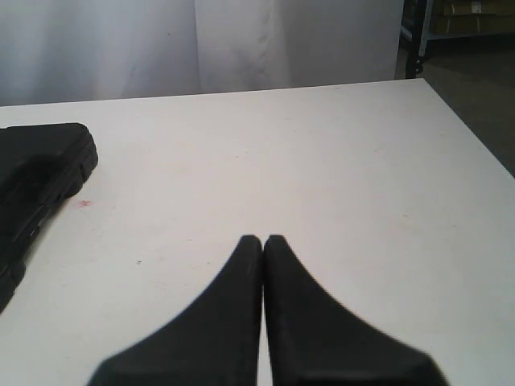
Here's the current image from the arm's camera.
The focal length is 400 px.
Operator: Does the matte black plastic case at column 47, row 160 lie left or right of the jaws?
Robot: Easy: left.
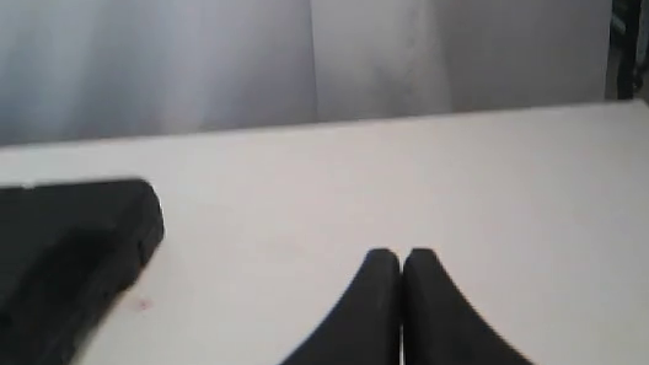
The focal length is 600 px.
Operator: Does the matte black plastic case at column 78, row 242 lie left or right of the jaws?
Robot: Easy: left.
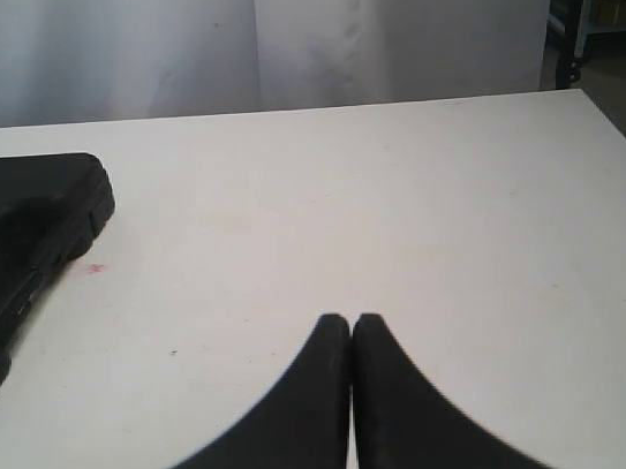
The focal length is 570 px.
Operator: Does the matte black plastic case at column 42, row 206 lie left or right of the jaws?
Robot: Easy: left.
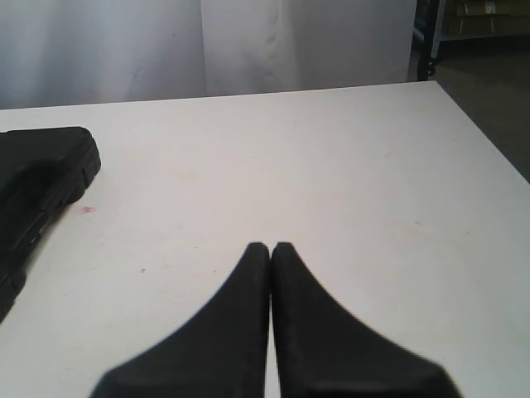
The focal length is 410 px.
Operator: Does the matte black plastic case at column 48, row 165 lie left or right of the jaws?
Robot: Easy: left.
